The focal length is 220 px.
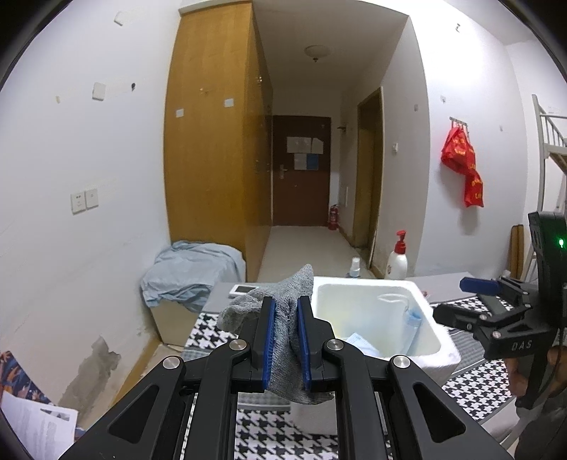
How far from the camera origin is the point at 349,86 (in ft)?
8.729

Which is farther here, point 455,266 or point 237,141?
point 455,266

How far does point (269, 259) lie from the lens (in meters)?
2.659

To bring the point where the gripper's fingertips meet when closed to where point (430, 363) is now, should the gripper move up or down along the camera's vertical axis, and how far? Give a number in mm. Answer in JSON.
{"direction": "down", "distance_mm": 75}

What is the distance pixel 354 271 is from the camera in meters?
0.477

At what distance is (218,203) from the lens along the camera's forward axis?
1410mm

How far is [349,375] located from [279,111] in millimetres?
4106

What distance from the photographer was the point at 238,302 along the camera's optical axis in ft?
0.467

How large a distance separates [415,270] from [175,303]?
65.04 inches

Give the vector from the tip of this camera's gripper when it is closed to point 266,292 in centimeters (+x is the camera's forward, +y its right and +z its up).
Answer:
(0.5, -1.1, 0.6)

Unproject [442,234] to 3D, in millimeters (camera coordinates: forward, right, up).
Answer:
(1342, 1187, 90)

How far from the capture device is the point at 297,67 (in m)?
2.289

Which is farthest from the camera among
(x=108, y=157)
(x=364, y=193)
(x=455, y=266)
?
(x=364, y=193)

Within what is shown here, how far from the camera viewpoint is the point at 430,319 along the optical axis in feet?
0.694

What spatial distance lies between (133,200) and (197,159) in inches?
20.26

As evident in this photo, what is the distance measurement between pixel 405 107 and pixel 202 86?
1.582m

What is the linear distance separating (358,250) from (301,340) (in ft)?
9.807

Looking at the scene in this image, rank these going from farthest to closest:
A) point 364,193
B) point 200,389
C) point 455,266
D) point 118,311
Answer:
point 364,193 > point 455,266 > point 118,311 > point 200,389

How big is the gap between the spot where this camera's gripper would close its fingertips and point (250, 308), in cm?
2.3

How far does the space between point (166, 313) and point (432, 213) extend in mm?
1867

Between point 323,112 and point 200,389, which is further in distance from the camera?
point 323,112

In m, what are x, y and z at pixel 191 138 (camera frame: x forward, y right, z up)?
(1.247, -0.633, 0.731)

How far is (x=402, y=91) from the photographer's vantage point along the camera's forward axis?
4.309 feet

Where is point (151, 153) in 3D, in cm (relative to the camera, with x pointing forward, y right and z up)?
(111.7, -86.1, 59.8)

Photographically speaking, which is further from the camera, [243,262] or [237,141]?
[243,262]

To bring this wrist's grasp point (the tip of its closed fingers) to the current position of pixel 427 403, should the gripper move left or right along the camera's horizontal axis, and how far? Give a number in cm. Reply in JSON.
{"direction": "right", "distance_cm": 4.8}

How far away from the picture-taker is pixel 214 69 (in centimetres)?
106.8
